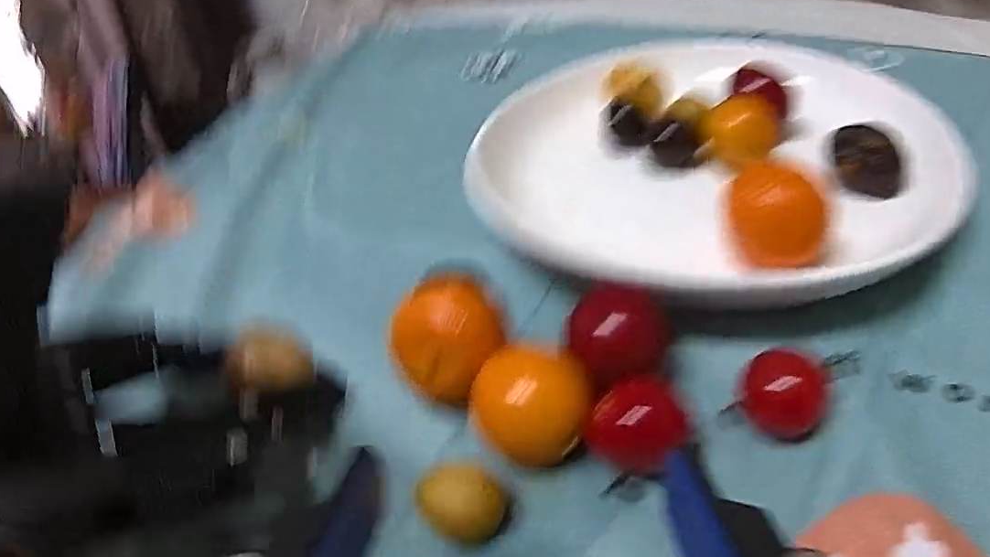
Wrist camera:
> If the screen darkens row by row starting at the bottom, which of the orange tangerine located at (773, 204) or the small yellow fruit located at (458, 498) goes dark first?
the small yellow fruit
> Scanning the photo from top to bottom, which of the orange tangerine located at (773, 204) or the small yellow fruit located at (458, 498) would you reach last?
the small yellow fruit
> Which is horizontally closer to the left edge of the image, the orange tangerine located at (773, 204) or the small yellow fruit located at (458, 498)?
the small yellow fruit
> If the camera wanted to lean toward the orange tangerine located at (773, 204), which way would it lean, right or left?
right
